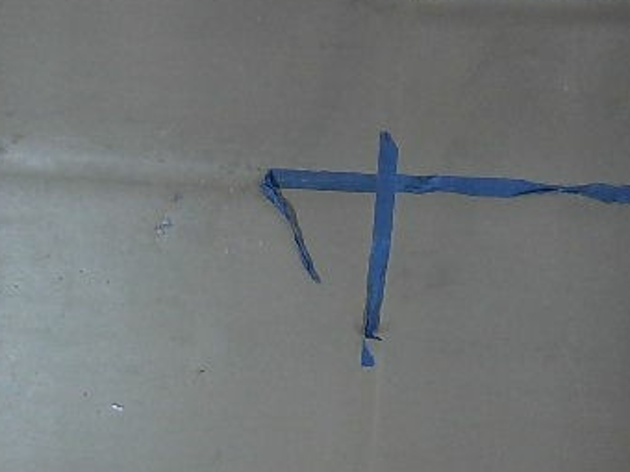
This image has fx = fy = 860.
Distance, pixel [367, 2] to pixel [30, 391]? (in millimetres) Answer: Somewhere around 279 mm.
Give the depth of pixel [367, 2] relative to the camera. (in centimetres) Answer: I'd estimate 44.5 cm.
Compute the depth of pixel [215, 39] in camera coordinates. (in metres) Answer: About 0.446 m.
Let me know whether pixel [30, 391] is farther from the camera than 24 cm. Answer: Yes.
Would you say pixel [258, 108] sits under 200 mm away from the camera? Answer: No.
